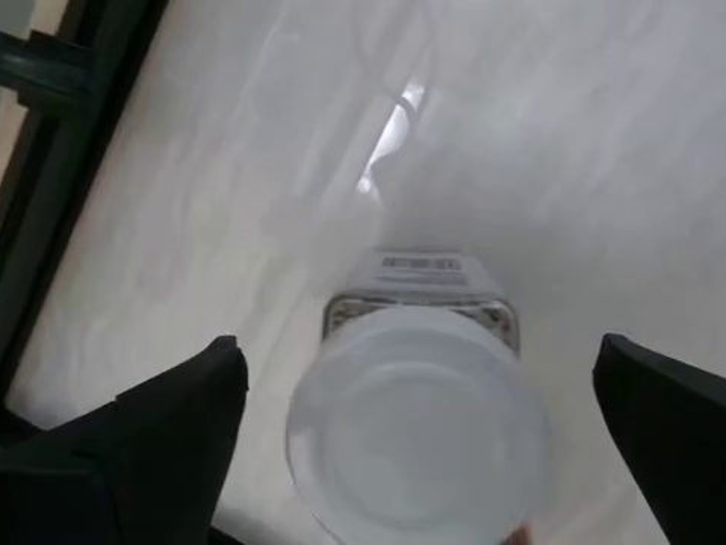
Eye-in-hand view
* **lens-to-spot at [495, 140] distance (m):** 0.178
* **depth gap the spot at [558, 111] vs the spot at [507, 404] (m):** 0.092
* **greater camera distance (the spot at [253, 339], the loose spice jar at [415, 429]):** spot at [253, 339]
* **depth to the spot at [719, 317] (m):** 0.177
